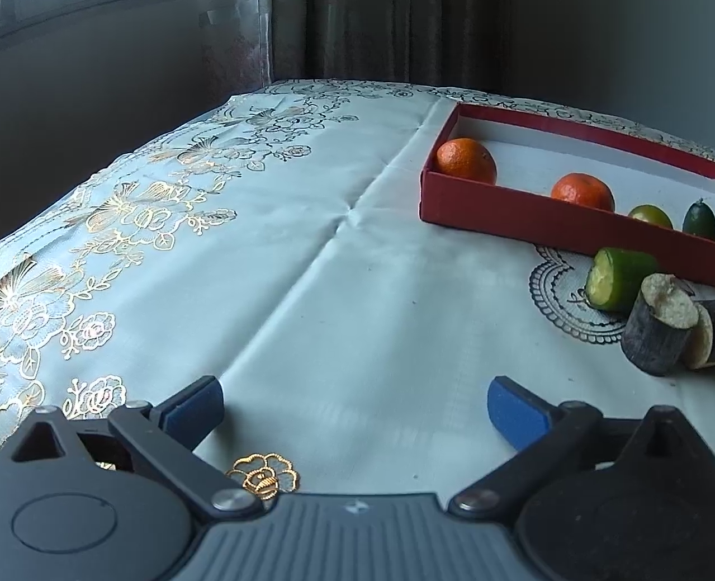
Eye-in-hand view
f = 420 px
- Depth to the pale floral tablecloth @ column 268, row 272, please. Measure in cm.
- 22.2 cm
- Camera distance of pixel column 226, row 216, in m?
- 0.270 m
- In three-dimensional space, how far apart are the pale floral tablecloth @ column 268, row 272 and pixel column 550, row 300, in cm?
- 15.1 cm
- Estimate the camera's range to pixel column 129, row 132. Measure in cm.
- 67.0 cm
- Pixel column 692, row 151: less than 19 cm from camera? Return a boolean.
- False
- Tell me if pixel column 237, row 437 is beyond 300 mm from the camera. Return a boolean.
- False
